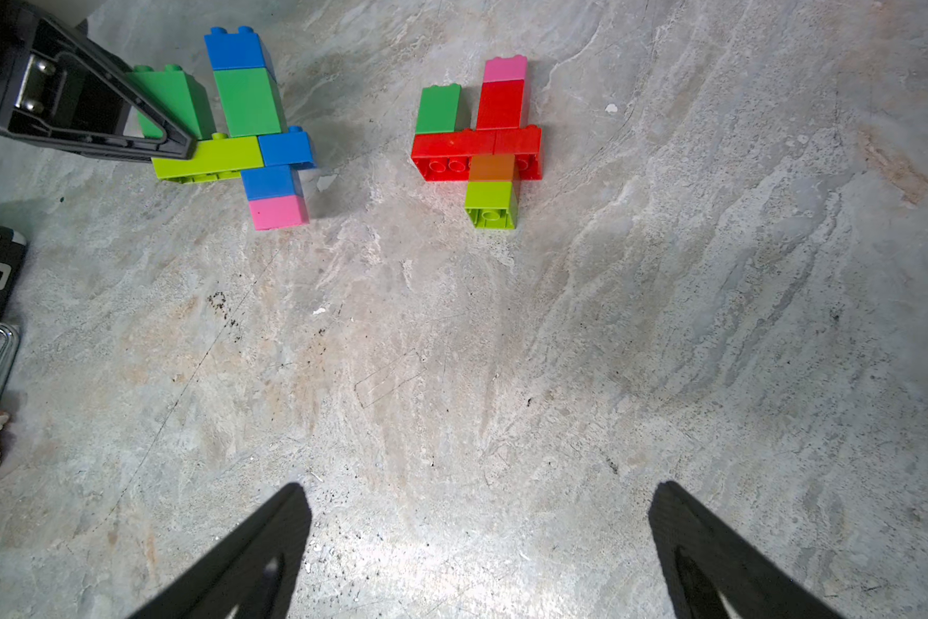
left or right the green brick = left
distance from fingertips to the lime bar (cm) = 27
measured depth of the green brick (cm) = 23
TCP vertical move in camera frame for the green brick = up
